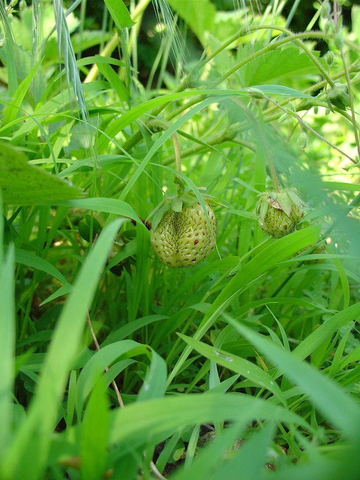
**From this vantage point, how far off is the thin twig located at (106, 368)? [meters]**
Depth: 0.162 m.

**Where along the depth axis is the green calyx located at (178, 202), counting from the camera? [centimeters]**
I'd estimate 18.3 cm.

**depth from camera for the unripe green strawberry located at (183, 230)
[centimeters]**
Estimated at 18.4 cm.

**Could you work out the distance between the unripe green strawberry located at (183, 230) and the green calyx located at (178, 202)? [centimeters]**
1.0 cm or so.

